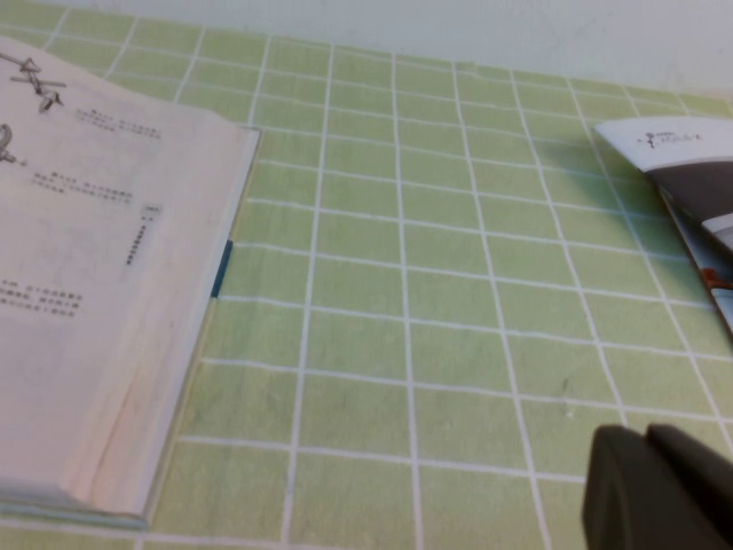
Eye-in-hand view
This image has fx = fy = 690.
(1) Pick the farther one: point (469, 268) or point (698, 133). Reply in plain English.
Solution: Point (698, 133) is deeper.
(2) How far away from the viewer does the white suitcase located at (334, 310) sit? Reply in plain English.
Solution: I can't find the white suitcase in this picture.
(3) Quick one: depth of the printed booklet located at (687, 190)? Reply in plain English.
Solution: Its depth is about 412 millimetres.
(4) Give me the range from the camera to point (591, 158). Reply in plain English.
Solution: About 480 millimetres from the camera.
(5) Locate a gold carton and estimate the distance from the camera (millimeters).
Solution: I can't see the gold carton here.
